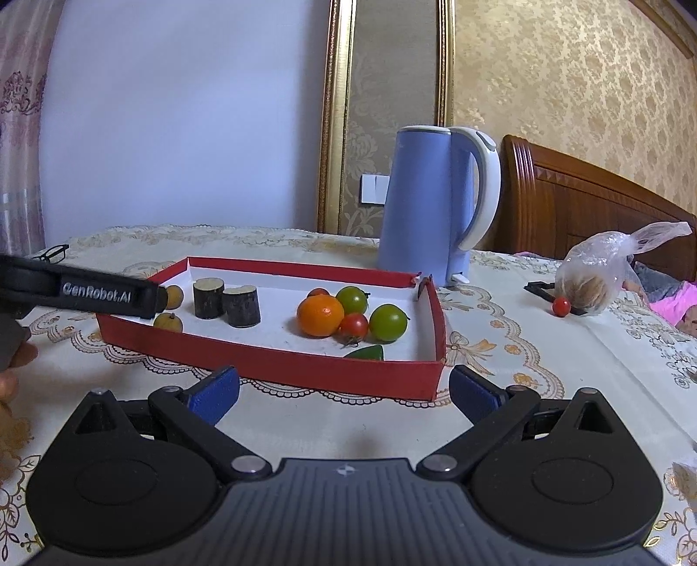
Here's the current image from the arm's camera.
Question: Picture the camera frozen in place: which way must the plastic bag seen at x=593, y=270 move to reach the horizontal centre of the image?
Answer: Left

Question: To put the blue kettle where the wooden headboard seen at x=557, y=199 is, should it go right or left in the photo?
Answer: Right

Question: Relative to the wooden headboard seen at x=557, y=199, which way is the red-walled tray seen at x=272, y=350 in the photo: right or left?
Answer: Left

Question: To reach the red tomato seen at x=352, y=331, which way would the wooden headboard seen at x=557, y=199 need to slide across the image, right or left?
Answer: Left

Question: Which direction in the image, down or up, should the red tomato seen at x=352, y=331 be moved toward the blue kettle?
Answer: Up

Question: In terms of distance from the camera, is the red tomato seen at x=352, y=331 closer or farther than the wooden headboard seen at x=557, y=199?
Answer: Closer

